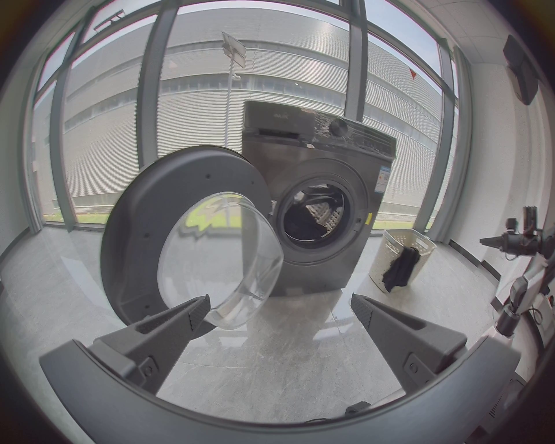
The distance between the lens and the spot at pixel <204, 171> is 0.216 m.
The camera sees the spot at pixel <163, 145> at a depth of 0.856 m.
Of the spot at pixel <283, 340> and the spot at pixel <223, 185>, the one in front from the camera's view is the spot at pixel <223, 185>.
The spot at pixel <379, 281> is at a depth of 0.822 m.
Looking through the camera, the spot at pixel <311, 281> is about 0.721 m away.
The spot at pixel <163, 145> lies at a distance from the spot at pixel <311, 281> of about 1.318 m.
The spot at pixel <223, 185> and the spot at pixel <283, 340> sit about 0.655 m from each other.
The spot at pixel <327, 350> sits 0.505 m from the camera.
